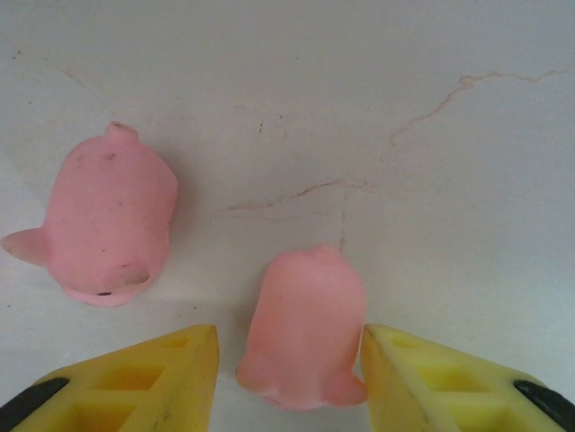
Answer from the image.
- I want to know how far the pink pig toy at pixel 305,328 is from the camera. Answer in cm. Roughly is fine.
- 9 cm
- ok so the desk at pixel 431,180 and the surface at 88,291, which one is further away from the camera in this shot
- the desk at pixel 431,180
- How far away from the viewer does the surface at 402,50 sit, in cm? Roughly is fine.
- 11 cm
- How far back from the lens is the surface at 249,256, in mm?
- 110 mm
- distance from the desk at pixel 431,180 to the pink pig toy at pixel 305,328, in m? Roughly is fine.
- 0.06 m
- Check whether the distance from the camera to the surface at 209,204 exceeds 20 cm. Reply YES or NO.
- NO
